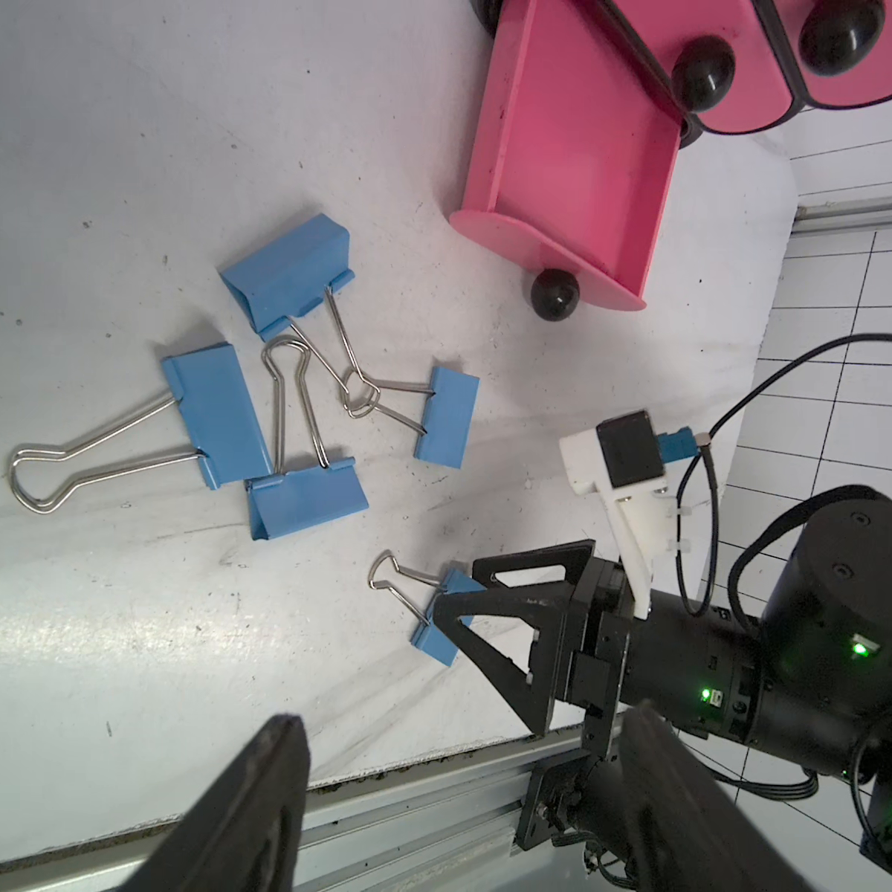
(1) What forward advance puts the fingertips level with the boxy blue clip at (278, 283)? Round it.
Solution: About 14 cm along the axis.
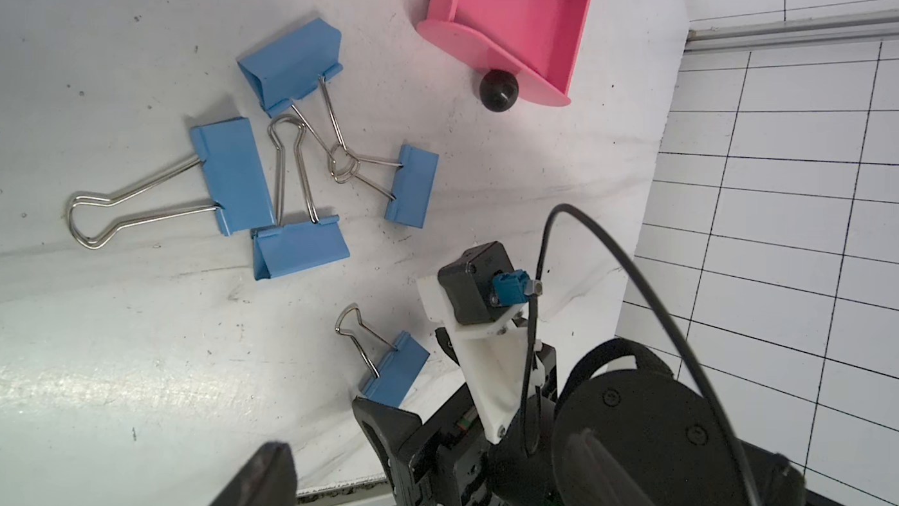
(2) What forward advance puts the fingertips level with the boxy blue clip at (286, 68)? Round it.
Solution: About 16 cm along the axis.
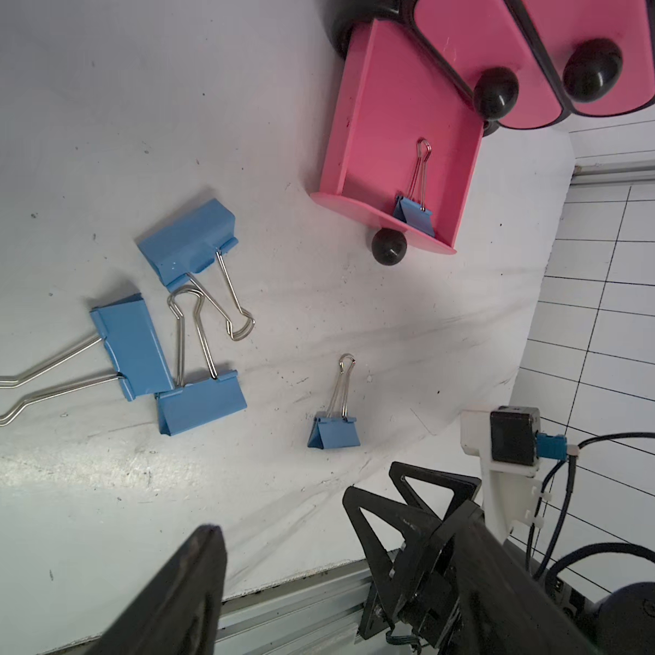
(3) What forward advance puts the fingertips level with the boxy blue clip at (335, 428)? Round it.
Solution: About 20 cm along the axis.
